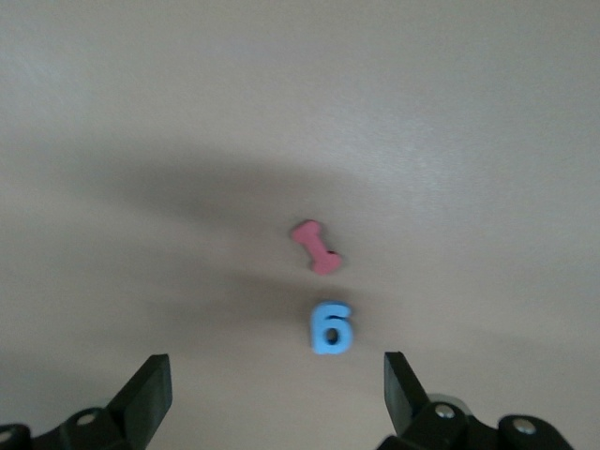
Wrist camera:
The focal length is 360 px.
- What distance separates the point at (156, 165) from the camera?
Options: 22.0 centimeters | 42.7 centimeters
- 22.0 centimeters
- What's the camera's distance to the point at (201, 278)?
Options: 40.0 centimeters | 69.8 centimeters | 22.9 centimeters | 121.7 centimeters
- 22.9 centimeters
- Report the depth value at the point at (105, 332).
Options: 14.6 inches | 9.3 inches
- 9.3 inches
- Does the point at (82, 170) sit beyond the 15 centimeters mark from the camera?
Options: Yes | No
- Yes
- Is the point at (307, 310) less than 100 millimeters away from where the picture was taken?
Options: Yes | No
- No
